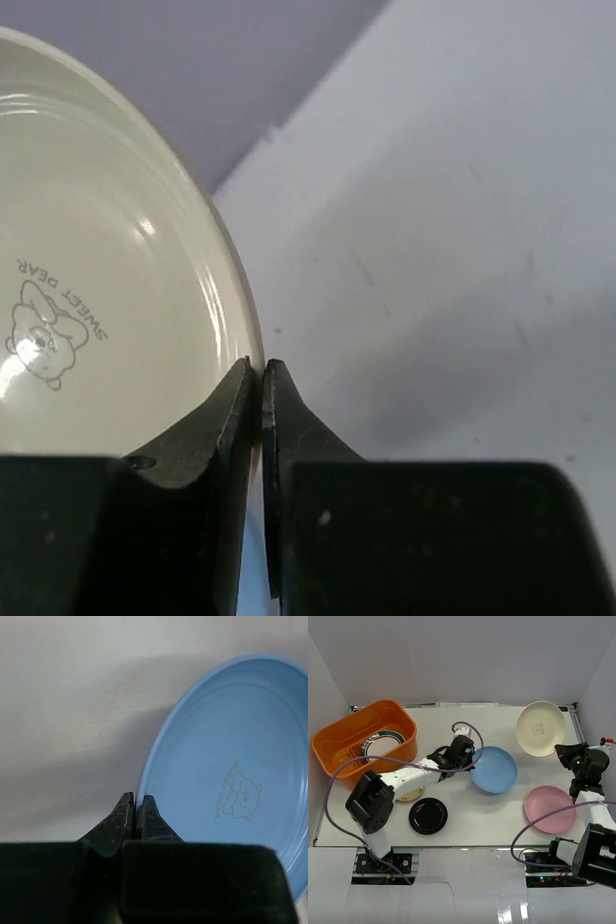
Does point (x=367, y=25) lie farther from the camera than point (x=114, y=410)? Yes
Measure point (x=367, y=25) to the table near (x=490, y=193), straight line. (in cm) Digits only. 23.3
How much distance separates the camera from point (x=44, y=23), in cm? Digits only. 43.7
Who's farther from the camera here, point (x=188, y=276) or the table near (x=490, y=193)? table near (x=490, y=193)
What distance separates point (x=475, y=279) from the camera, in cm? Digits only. 30.8
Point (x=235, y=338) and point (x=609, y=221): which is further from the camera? point (x=609, y=221)
